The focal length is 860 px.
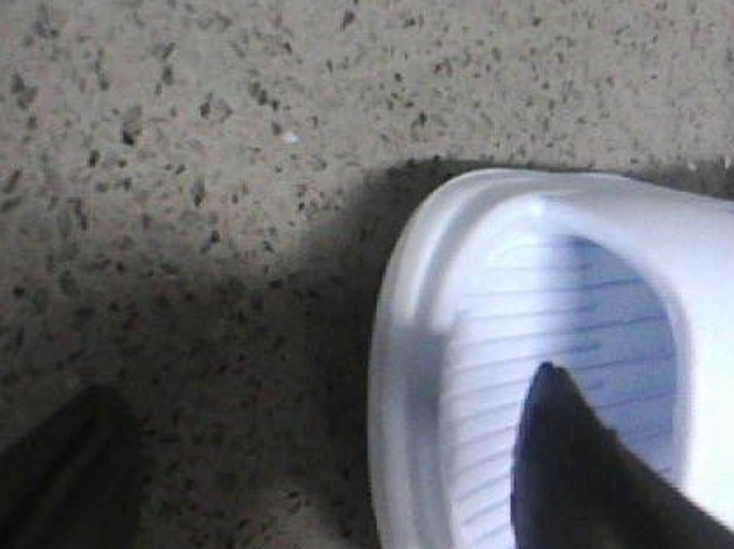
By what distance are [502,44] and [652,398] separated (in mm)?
74

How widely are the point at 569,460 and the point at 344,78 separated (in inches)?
3.15

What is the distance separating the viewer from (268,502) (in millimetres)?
143

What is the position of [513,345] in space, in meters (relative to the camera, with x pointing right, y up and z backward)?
(0.025, -0.012, -0.146)

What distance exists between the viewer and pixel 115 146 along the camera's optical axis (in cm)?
12.5

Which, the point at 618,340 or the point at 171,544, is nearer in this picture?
the point at 171,544

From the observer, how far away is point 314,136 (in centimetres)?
14.7

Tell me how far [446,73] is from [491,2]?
0.063 ft

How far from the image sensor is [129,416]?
0.112 meters

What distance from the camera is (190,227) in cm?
13.3

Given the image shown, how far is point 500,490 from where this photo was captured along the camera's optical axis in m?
0.144

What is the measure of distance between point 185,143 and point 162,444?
0.151 ft

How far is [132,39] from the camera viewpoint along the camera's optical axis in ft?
0.416

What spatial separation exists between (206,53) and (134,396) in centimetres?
5.4

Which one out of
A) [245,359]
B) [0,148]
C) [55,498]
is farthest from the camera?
[245,359]

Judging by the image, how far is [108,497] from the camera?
10.3 centimetres

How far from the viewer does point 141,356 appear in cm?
12.9

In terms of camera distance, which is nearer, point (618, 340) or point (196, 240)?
point (196, 240)

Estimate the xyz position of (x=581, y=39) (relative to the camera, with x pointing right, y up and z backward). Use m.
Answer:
(0.046, 0.051, -0.187)

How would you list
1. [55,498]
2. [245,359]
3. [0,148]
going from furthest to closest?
[245,359] > [0,148] > [55,498]

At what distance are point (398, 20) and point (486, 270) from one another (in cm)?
5.0

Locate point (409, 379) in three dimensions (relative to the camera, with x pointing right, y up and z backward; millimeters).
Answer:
(7, -16, -135)

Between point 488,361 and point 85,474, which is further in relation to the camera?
point 488,361
